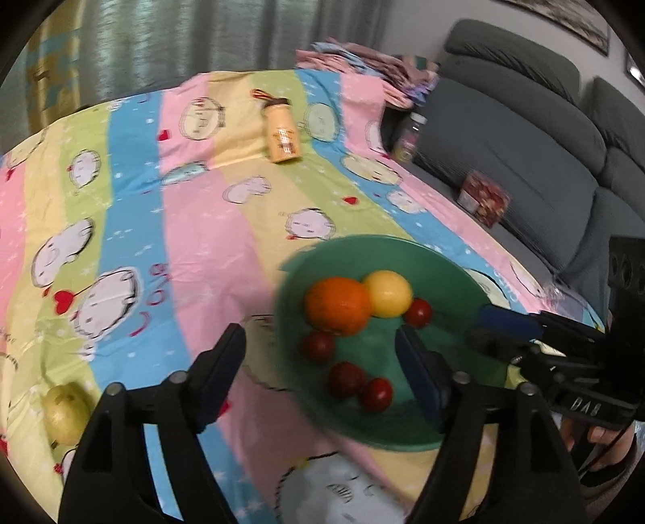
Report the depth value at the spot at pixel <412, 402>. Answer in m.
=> 0.201 m
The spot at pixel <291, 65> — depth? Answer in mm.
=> 823 mm
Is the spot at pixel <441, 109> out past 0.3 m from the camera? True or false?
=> True
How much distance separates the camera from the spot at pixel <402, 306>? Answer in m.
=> 0.248 m
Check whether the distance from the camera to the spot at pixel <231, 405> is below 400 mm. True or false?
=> True
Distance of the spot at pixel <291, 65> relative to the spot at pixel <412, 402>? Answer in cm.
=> 120.3 cm
